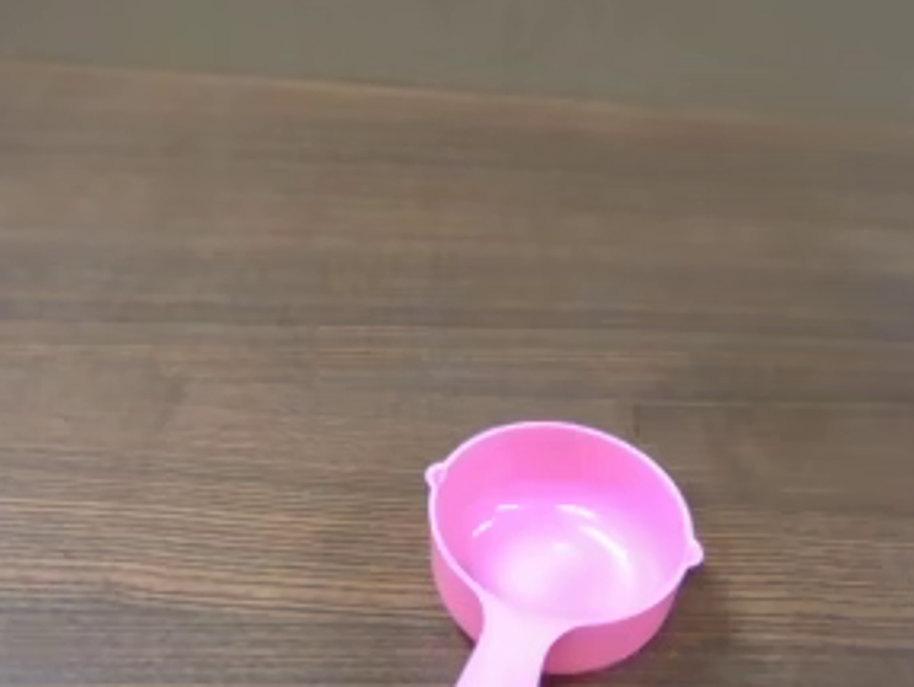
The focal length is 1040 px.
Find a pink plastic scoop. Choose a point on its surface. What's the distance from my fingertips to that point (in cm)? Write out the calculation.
Where the fingertips would meet: at (463, 581), depth: about 9.5 cm
Pink plastic scoop: at (560, 519), depth: about 32.1 cm
Forward = object depth - fingertip depth = 32.1 - 9.5 = 22.6 cm
Right of the fingertips: about 2.8 cm
Down from the fingertips: about 6.0 cm
Straight-line distance = sqrt(forward^2 + right^2 + down^2) = sqrt(22.6^2 + 2.8^2 + 6.0^2) = 23.5 cm
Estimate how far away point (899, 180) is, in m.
0.567
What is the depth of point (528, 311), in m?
0.429
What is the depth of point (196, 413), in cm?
36.0
